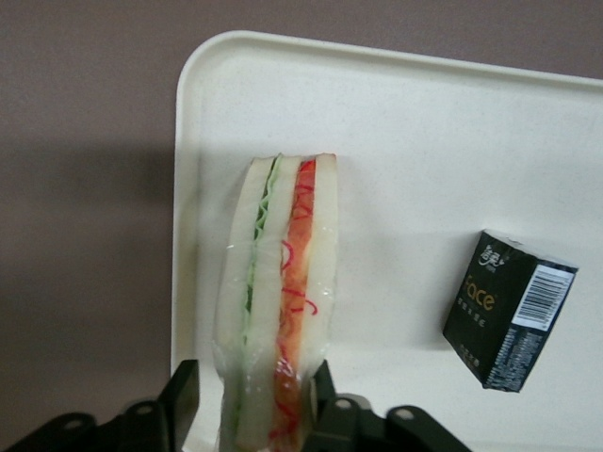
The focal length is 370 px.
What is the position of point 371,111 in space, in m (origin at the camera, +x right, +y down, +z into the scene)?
(0.037, -0.065, 0.198)

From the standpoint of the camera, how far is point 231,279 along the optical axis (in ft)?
0.47

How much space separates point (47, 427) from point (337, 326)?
0.16 meters

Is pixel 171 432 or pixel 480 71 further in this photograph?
pixel 480 71

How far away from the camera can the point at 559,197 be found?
21.5 centimetres

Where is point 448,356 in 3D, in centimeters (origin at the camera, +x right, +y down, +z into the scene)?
(9.4, 8.2, 23.8)

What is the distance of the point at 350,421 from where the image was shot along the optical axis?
10.5 centimetres

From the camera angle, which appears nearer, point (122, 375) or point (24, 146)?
point (24, 146)

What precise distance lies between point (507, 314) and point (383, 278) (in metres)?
0.07

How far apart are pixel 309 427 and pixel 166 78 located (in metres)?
0.18

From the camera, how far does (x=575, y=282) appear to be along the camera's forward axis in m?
0.23

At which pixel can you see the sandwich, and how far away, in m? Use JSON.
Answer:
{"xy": [278, 301], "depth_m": 0.136}

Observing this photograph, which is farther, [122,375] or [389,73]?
[122,375]

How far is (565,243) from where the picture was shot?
0.731ft

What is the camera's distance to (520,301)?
0.568 ft

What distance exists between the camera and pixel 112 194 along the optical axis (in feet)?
0.68

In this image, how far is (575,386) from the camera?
250 millimetres

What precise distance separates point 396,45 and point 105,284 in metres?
0.21
